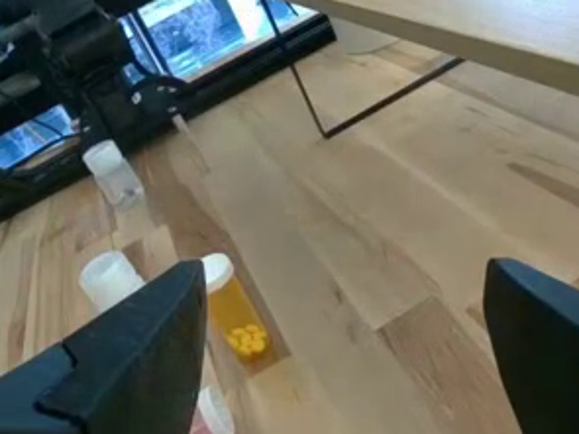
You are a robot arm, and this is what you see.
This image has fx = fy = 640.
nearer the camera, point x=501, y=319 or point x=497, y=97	Point x=501, y=319.
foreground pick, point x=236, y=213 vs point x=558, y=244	Point x=558, y=244.
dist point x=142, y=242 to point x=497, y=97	31.4 centimeters.
